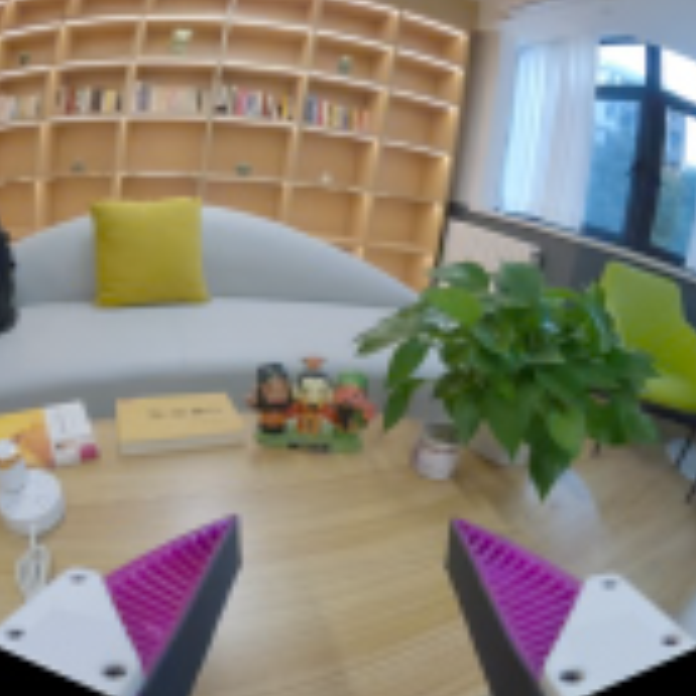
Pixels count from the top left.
The camera sees pixel (572, 128) at a depth of 237 cm.
Checking pixel (93, 365) against the white sofa at (214, 335), the one with less depth is pixel (93, 365).
Of pixel (522, 47) and pixel (108, 47), the one sitting further away is pixel (522, 47).
Seen from the camera, of pixel (375, 254) and pixel (552, 254) the further one is pixel (375, 254).
